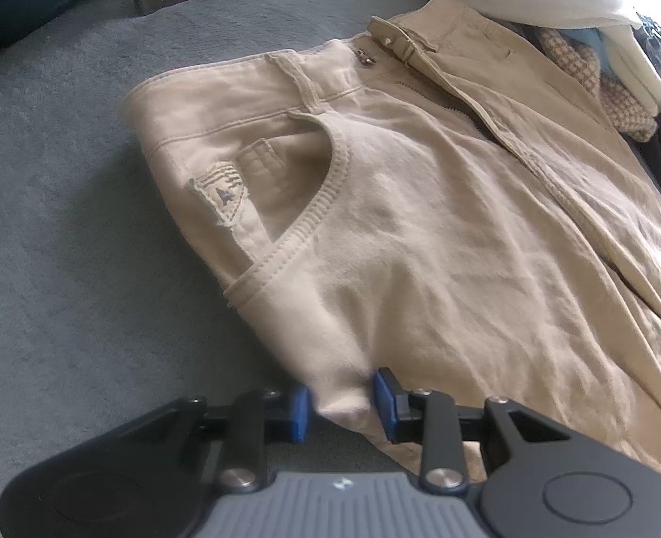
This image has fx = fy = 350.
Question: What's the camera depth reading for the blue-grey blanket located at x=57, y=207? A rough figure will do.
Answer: It's about 6 inches away.

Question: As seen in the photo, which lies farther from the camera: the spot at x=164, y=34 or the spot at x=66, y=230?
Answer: The spot at x=164, y=34 is further away.

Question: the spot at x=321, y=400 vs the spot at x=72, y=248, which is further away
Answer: That's the spot at x=72, y=248.

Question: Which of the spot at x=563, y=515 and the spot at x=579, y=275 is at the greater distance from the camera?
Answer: The spot at x=579, y=275.

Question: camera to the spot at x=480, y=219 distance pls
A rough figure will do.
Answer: 7 inches.

